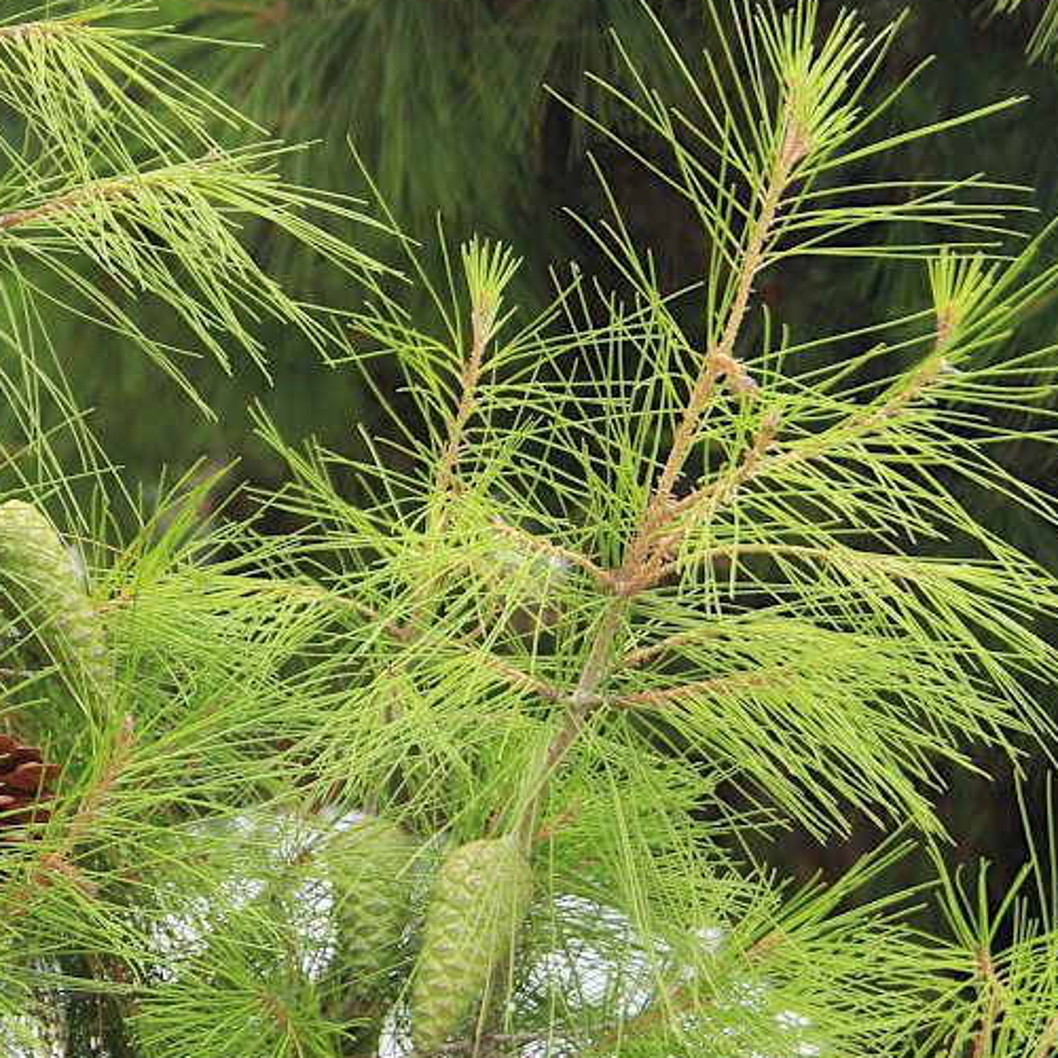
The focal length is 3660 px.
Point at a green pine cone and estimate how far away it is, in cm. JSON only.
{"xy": [367, 908], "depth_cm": 124.2}
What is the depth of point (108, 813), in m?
1.207
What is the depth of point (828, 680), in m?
1.169
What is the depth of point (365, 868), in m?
1.246
